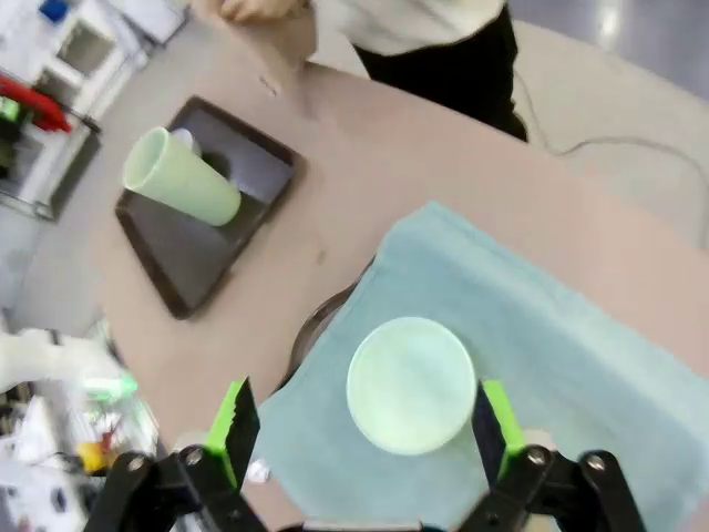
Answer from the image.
Quick one: the point at column 207, row 428 nearer the lens than the point at column 24, row 206?
=> yes
Measured from the camera, is the point at column 129, row 94 farther than the point at column 472, row 324?
=> yes
Camera-to-point at column 584, row 380 range? [cm]
=> 30
Please tell me the depth of the point at column 63, row 241 as seen from the camera. [cm]
=> 274
